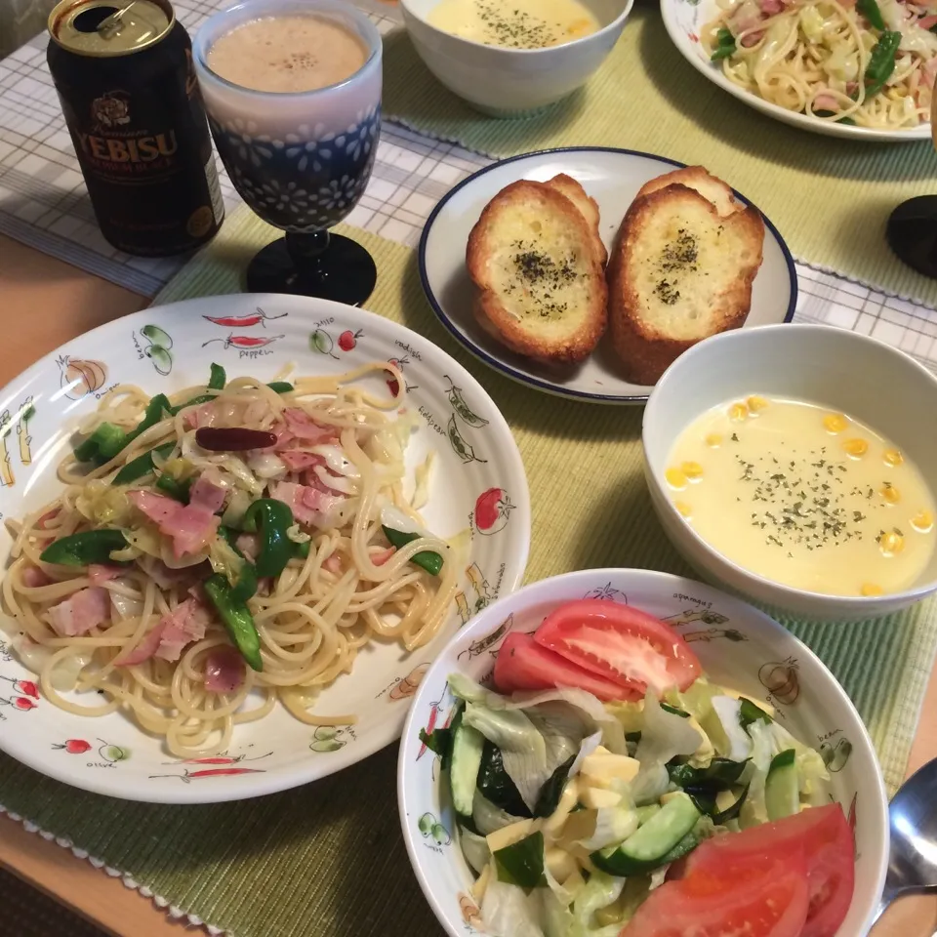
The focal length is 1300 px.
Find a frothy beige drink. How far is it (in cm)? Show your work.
Pixel: (288, 55)
Edge pixels: (208, 57), (366, 51)
Apparent span = sqrt((366 - 208)^2 + (57 - 51)^2) = 158 px
Physical span ≈ 6.9 cm
Distance from the camera = focal length * physical span / apparent span = 1300 * 6.9 / 158 = 56.8 cm
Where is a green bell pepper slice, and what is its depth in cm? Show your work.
Pixel: (235, 619)
Edge pixels: (212, 575), (262, 670)
Apparent span = sqrt((262 - 212)^2 + (670 - 575)^2) = 107 px
Physical span ≈ 4.2 cm
Distance from the camera = focal length * physical span / apparent span = 1300 * 4.2 / 107 = 51.0 cm
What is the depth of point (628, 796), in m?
0.431
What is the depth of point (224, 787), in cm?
45.6
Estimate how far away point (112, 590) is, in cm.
51.7
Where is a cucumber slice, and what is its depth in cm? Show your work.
Pixel: (651, 839)
Edge pixels: (607, 872), (697, 808)
Apparent span = sqrt((697 - 607)^2 + (872 - 808)^2) = 110 px
Physical span ≈ 3.6 cm
Distance from the camera = focal length * physical span / apparent span = 1300 * 3.6 / 110 = 42.5 cm
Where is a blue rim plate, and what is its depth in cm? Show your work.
Pixel: (613, 205)
Edge pixels: (420, 255), (794, 269)
Apparent span = sqrt((794 - 420)^2 + (269 - 255)^2) = 374 px
Physical span ≈ 18.7 cm
Distance from the camera = focal length * physical span / apparent span = 1300 * 18.7 / 374 = 65.0 cm
